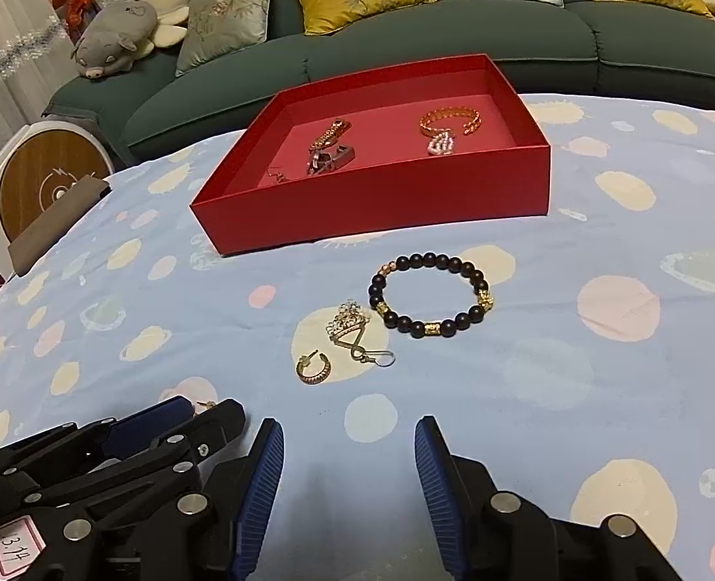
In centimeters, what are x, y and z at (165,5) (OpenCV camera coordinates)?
(-83.2, -129.5, 130.5)

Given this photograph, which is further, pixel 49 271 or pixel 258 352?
pixel 49 271

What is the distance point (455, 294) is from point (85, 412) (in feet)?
0.830

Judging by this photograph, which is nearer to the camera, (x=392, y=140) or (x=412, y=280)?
(x=412, y=280)

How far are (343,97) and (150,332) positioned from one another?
1.060 ft

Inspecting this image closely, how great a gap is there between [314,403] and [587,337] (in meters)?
0.136

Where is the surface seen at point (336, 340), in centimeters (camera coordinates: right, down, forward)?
(-1.1, 2.6, 21.0)

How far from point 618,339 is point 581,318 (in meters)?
0.022

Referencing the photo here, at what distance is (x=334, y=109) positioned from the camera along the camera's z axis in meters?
0.430

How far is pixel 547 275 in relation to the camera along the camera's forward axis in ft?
0.661

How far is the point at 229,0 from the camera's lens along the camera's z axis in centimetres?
112.5

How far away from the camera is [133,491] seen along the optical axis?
94mm

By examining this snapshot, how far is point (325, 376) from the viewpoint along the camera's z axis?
0.195 m

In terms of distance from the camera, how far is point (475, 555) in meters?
0.061

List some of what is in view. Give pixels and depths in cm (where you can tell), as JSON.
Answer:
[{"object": "gold bangle", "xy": [449, 123]}, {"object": "green sofa", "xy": [542, 34], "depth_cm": 70.1}, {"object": "studded gold hoop earring", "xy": [315, 369]}, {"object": "crown brooch", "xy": [349, 322], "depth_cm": 21.6}, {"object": "red box", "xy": [379, 204], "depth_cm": 24.7}, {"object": "dark bead bracelet", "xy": [434, 297]}]

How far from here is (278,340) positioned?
0.727 ft

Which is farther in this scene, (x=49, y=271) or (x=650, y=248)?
(x=49, y=271)

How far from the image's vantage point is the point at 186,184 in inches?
16.90
